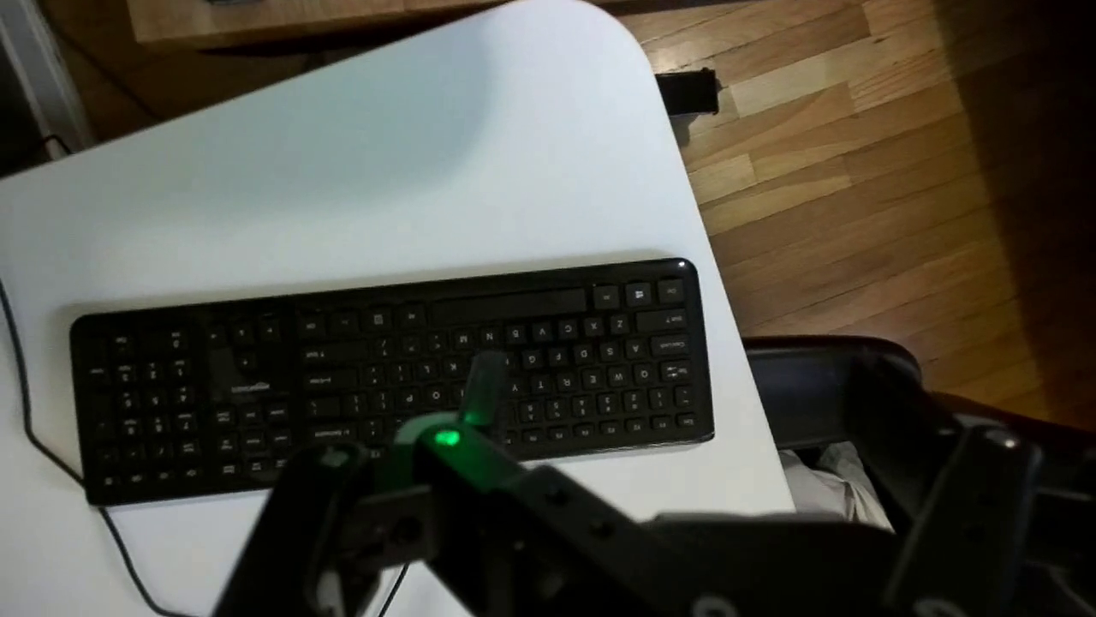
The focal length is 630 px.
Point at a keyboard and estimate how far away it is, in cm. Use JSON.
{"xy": [218, 382], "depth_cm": 45.2}
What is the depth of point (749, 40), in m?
1.152
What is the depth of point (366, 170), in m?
0.460
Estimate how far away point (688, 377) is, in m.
0.459
